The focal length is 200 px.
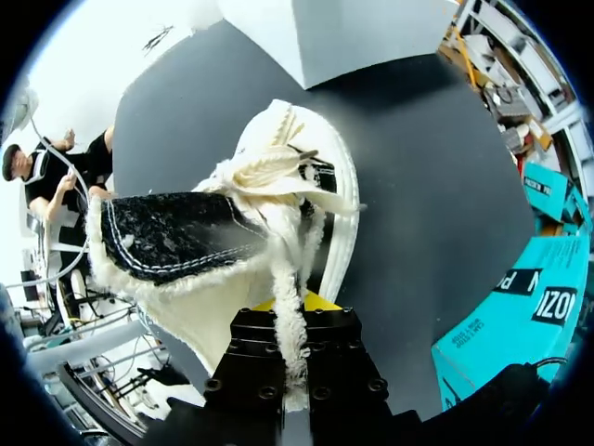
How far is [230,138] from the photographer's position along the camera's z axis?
0.729 ft

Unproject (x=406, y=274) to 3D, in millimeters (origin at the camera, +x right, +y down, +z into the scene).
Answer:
(119, 59, 187)

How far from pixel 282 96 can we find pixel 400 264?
0.248m

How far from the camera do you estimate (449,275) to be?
0.178m

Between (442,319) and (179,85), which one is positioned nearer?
(442,319)

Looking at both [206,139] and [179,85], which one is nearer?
[206,139]

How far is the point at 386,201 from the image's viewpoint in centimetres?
19.5

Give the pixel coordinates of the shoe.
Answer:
[270, 214]

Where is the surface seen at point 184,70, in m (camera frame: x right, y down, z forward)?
(-0.227, -0.300, 0.253)

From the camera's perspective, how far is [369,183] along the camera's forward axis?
0.199 metres

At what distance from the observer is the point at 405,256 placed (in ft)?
0.619

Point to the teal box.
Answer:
[520,308]

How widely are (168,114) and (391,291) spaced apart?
418 millimetres

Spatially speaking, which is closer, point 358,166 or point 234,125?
point 358,166

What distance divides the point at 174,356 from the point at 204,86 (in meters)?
0.444

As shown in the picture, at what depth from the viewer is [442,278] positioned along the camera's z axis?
0.180m

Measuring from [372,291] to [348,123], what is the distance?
192 millimetres

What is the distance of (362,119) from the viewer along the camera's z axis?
0.669 ft

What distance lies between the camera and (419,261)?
0.186m
